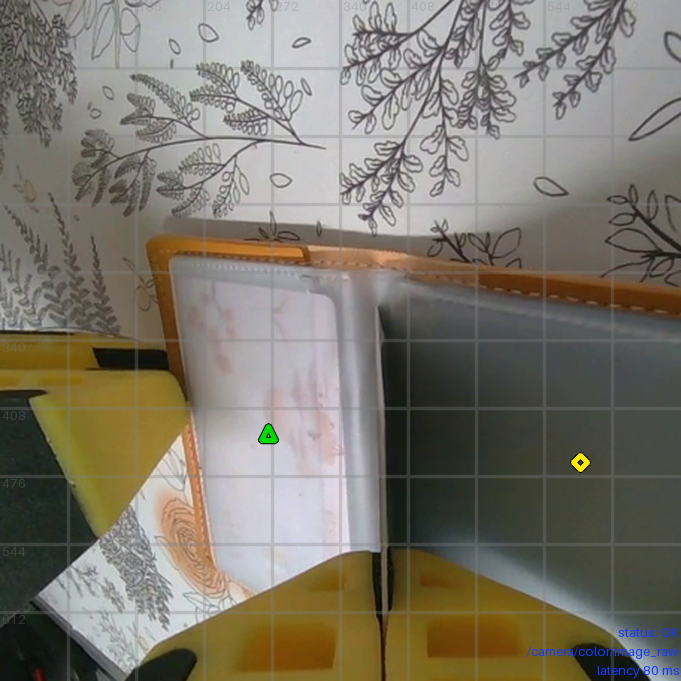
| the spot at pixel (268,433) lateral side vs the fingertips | left |
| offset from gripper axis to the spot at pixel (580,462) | 3.0 cm right; 2.1 cm up |
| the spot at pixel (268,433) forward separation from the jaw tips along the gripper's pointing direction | 4.9 cm |
